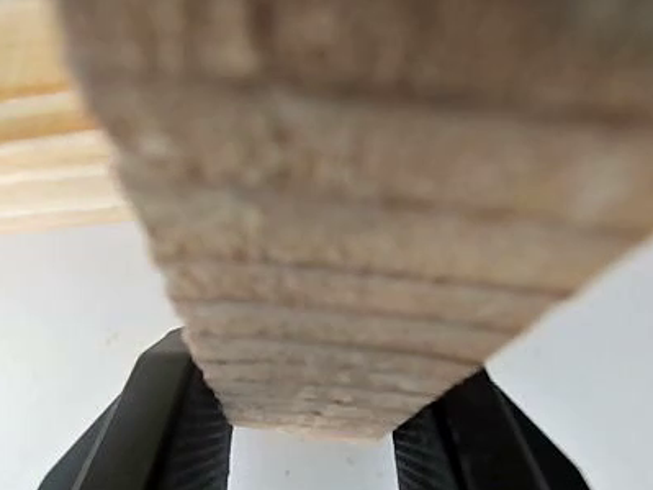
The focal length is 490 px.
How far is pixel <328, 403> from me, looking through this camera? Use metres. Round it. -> 0.07
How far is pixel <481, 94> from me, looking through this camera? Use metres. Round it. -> 0.03
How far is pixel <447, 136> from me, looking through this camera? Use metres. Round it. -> 0.03
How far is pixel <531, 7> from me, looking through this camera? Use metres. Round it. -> 0.03
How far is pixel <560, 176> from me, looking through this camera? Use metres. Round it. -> 0.03
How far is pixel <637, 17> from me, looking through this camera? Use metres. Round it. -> 0.03
